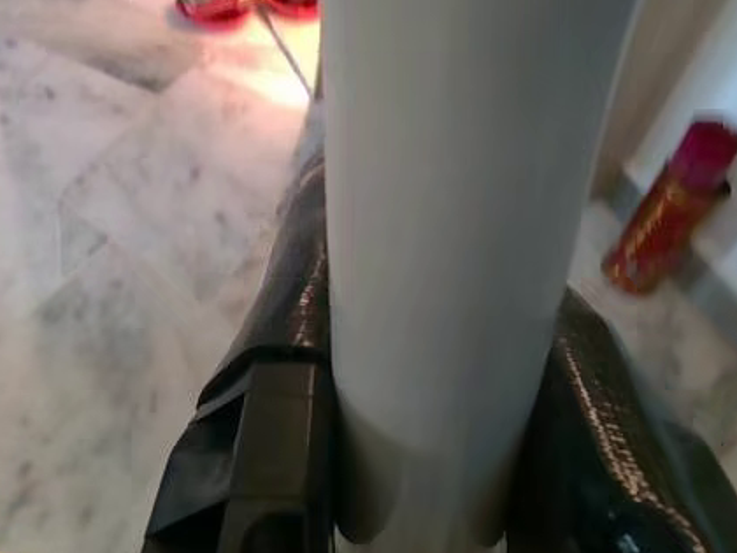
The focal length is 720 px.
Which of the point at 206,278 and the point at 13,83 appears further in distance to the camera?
the point at 13,83

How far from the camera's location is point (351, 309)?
2.48 inches

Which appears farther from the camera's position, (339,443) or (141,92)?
(141,92)

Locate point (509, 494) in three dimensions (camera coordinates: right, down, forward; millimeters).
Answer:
(14, 21, 70)

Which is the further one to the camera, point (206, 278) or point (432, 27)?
point (206, 278)

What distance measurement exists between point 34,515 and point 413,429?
88.8 centimetres

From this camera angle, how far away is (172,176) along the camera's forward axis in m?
1.161

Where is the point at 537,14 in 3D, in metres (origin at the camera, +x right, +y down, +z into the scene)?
(0.014, -0.022, 0.059)

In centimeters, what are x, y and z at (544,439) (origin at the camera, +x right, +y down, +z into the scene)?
(1.5, 1.4, 6.2)

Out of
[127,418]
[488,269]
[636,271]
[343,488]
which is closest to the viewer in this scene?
[488,269]

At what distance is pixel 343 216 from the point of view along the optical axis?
6.0cm

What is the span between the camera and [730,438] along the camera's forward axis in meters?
1.030

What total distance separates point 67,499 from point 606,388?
0.894m

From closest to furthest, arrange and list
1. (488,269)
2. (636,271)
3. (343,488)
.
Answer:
1. (488,269)
2. (343,488)
3. (636,271)

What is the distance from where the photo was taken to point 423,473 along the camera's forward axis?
0.233 feet

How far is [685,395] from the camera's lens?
1068 millimetres

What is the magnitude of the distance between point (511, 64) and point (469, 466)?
0.038m

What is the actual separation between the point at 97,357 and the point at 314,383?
3.084 feet

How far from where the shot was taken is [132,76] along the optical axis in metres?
1.307

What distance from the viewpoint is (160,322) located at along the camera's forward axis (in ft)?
3.221

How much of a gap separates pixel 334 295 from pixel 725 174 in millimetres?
1082

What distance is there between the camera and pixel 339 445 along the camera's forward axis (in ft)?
0.243

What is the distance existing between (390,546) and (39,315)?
0.983 meters
